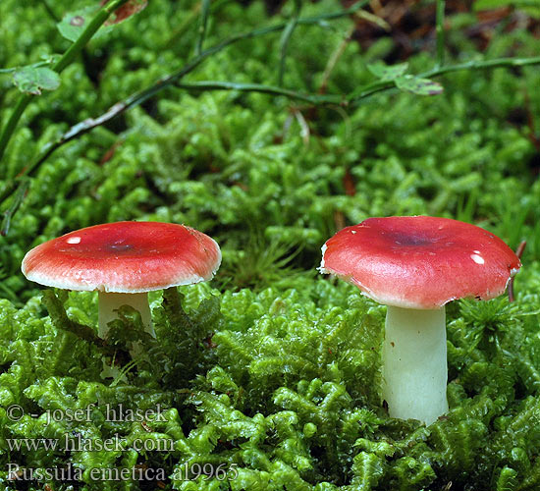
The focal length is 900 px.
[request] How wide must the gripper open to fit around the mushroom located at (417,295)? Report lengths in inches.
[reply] 2.3in, roughly.
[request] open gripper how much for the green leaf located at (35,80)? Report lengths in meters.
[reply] It's about 0.009m across.
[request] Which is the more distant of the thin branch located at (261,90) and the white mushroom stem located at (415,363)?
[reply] The thin branch is further away.
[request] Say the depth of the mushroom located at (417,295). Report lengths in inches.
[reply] 9.5in, roughly.
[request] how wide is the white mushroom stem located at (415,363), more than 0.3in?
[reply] yep
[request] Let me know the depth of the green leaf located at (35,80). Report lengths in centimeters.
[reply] Close to 29.2cm.
